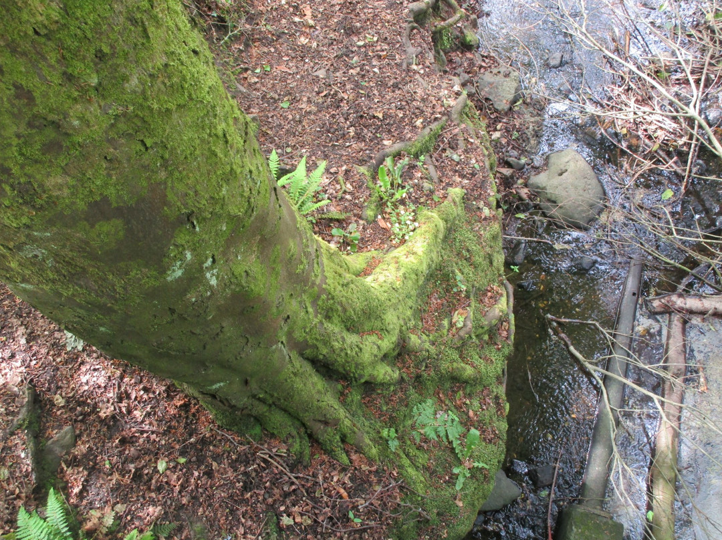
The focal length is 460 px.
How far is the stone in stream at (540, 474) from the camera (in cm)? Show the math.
Edge pixels: (528, 475), (553, 475)
True span ~ 27.8 cm
Span in the image = 553 - 528 = 25 px
Distance from the camera = focal length * true span / span in the image = 460 * 27.8 / 25 = 511.5 cm
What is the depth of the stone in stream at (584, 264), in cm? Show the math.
Edge pixels: (572, 262), (595, 262)
True span ~ 32.5 cm
Span in the image = 595 - 572 = 23 px
Distance from the camera = focal length * true span / span in the image = 460 * 32.5 / 23 = 650.0 cm
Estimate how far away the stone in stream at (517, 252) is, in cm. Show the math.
Edge pixels: (525, 240), (510, 265)
True span ~ 41.1 cm
Span in the image = sqrt((525 - 510)**2 + (265 - 240)**2) = 29 px
Distance from the camera = focal length * true span / span in the image = 460 * 41.1 / 29 = 651.9 cm
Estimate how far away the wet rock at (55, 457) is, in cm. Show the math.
Edge pixels: (72, 426), (40, 480)
True span ~ 35.2 cm
Span in the image = sqrt((72 - 40)**2 + (480 - 426)**2) = 63 px
Distance from the camera = focal length * true span / span in the image = 460 * 35.2 / 63 = 257.0 cm
